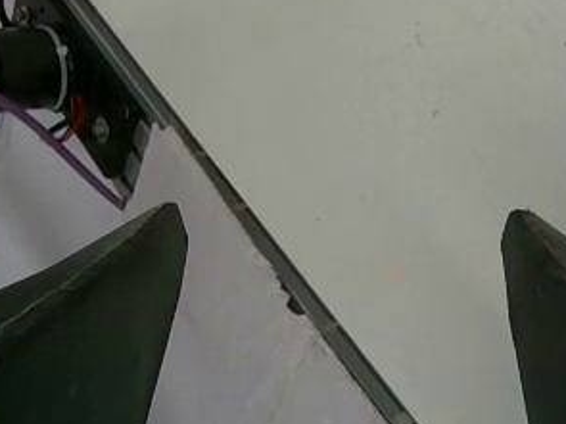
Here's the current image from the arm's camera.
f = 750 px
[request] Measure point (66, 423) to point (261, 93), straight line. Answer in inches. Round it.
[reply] 13
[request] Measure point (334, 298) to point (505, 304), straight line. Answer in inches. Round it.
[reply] 4
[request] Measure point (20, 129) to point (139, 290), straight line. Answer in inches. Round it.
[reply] 25
